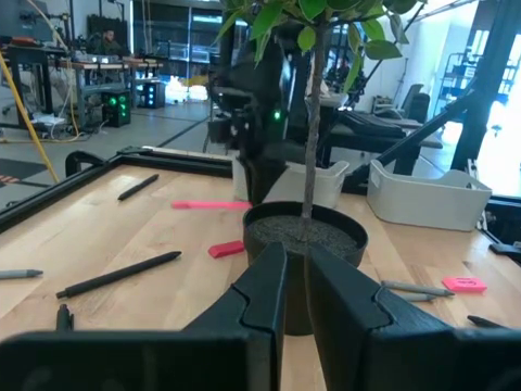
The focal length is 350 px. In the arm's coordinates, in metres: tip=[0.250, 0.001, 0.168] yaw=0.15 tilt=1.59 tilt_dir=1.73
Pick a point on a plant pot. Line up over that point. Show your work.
Plant pot: pixel (257, 238)
Where the gripper would land: below the image
Gap right in the image ~ -0.008 m
Gap up in the image ~ 0.192 m
Image right, in the arm's axes = (cos(yaw), sin(yaw)) = (cos(0.15), sin(0.15)) = (0.989, 0.149)
Image up, in the arm's axes = (-sin(yaw), cos(yaw)) = (-0.149, 0.989)
Move = gap right * image right + gap up * image up = -0.008 * (0.989, 0.149) + 0.192 * (-0.149, 0.989) = (-0.037, 0.189) m
New position = tip + move = (0.250, 0.001) + (-0.037, 0.189) = (0.213, 0.190) m
Length of the move = sqrt((-0.037)**2 + 0.189**2) = 0.193 m
Lined up before the move (within 0.02 m)? 0.193 >= 0.02, so no
